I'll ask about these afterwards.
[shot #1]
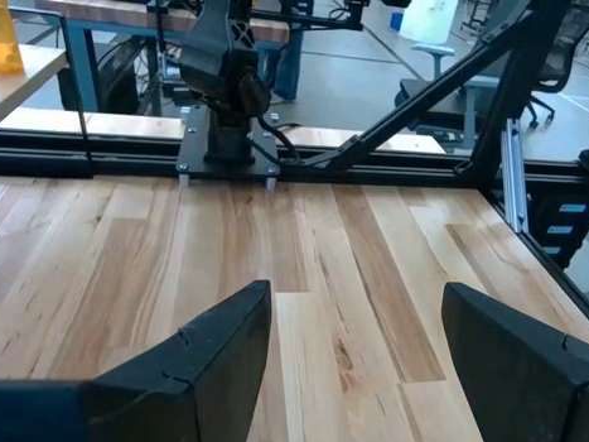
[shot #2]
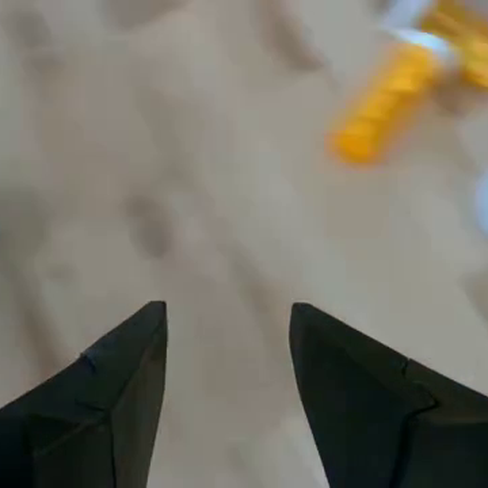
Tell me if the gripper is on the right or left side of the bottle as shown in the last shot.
left

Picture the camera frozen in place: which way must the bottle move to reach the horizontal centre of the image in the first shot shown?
right

